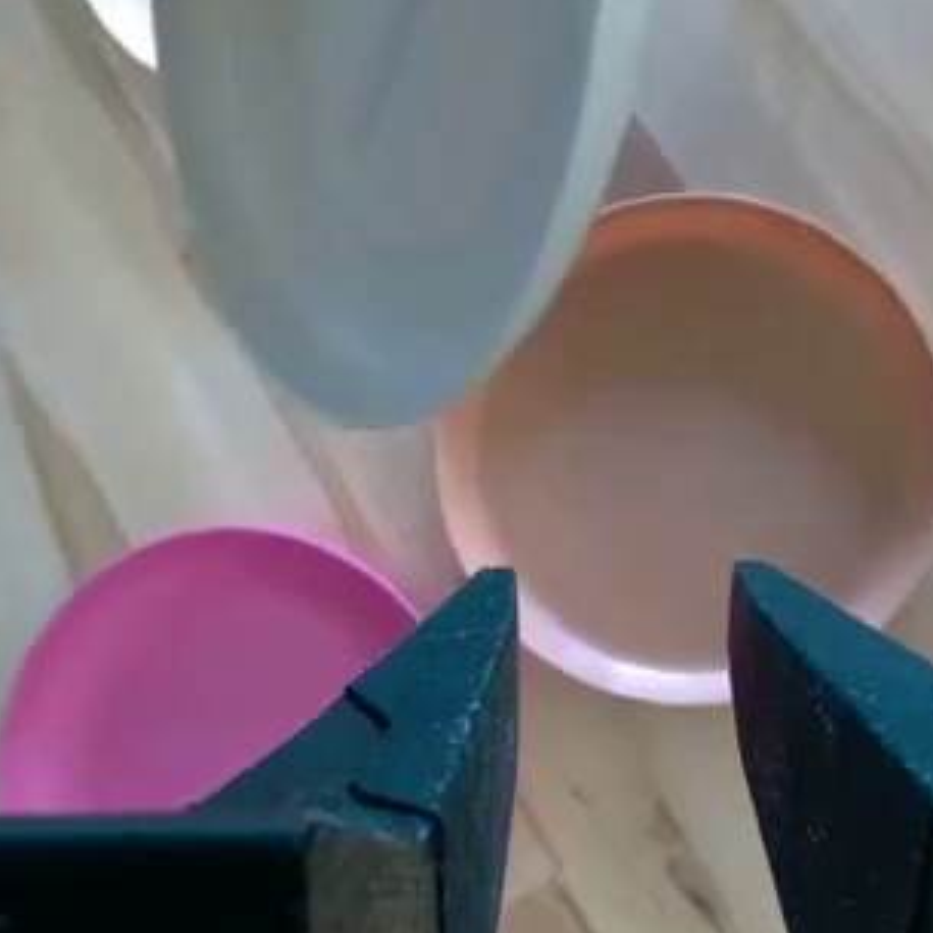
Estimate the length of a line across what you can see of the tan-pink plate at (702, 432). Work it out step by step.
Actual span ≈ 18.6 cm
Edges: (553, 663), (864, 262)
Apparent span = sqrt((864 - 553)^2 + (663 - 262)^2) = 507 px
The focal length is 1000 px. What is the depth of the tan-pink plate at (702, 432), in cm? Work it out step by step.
Depth = focal length * actual span / apparent span = 1000 * 18.6 / 507 = 36.7 cm
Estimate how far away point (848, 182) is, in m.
0.378
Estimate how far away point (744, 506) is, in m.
0.372
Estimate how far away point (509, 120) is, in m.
0.194
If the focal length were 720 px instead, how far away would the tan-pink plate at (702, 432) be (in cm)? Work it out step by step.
Depth = focal length * actual span / apparent span = 720 * 18.6 / 507 = 26.4 cm
